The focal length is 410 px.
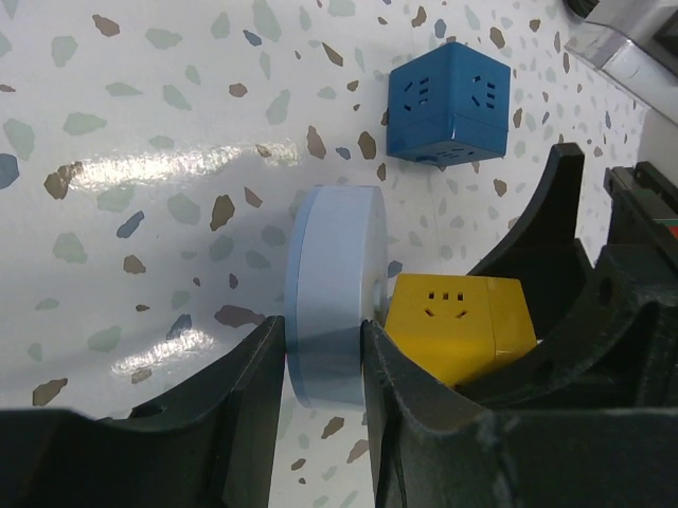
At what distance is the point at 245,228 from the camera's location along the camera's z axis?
234 millimetres

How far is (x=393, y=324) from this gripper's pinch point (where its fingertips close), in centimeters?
3.2

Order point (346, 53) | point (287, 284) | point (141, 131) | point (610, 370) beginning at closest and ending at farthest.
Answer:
point (610, 370) → point (287, 284) → point (141, 131) → point (346, 53)

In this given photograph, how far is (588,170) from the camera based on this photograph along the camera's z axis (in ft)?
1.476

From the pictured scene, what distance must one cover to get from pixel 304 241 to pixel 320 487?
20.2 cm

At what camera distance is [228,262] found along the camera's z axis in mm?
230

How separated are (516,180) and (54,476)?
39.9cm

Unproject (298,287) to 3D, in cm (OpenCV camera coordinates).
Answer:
(-1.6, 1.0, 14.1)

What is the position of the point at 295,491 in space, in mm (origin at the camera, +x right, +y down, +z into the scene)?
(-32, 149, 261)

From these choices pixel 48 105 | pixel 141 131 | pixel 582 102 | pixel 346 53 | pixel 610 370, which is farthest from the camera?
pixel 582 102

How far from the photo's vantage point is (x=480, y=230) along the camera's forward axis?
1.149 ft

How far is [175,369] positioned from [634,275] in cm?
20.5

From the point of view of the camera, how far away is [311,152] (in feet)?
0.839

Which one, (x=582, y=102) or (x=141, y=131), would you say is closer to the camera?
(x=141, y=131)

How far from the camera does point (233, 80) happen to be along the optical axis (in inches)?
8.91

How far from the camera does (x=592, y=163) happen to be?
17.87 inches

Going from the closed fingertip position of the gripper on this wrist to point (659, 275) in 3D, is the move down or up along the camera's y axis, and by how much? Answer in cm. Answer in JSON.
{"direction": "up", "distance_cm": 2.0}

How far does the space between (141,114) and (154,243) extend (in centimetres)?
6.4

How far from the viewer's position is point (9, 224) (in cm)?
17.5

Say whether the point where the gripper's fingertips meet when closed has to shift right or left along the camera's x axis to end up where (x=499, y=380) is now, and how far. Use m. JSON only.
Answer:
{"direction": "right", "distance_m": 0.061}

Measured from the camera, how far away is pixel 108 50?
0.631ft

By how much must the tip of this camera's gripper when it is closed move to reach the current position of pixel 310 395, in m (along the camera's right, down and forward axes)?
(-0.005, 0.027, 0.004)

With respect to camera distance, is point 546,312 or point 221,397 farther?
point 546,312

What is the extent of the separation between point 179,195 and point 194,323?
0.068m

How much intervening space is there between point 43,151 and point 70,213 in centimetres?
2.8

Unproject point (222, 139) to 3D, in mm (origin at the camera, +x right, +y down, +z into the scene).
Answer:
(-67, -65, 225)
